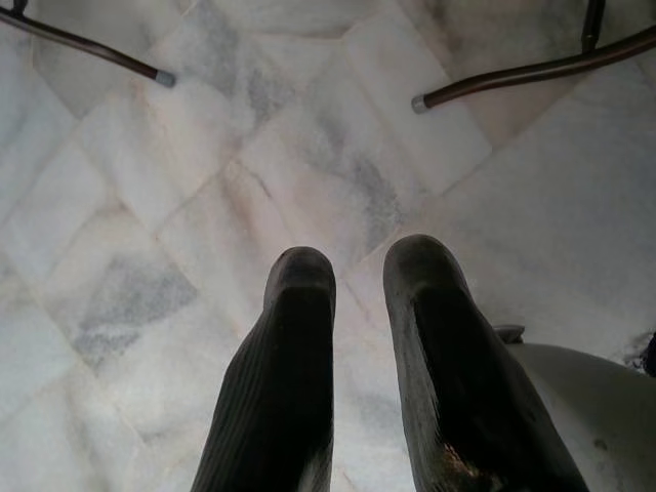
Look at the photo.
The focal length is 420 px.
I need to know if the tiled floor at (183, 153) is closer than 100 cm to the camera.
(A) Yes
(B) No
(A)
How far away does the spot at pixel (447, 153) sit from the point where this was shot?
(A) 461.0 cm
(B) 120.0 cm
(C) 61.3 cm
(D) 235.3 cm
(C)
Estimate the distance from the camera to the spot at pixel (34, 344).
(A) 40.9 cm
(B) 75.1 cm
(B)
